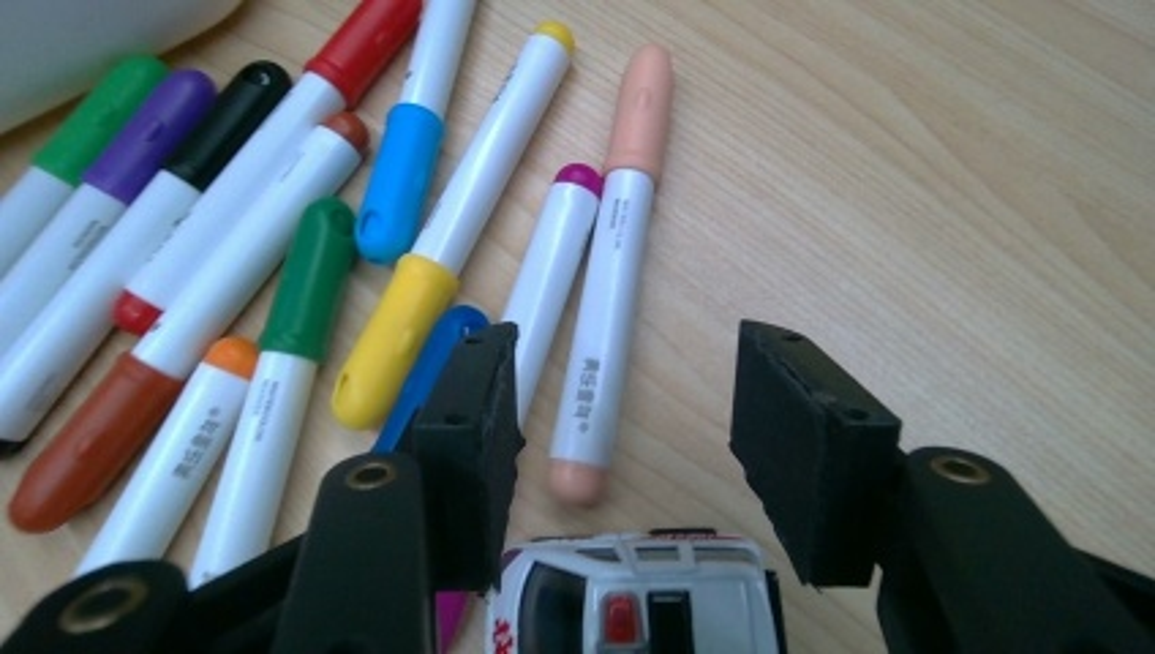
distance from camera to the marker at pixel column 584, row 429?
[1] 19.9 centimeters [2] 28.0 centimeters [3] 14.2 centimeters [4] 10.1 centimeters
3
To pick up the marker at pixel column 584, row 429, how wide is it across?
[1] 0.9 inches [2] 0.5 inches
2
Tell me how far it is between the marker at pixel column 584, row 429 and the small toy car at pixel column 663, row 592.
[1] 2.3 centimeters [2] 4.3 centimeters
2
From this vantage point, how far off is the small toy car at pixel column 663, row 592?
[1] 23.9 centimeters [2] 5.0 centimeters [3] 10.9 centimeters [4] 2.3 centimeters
3
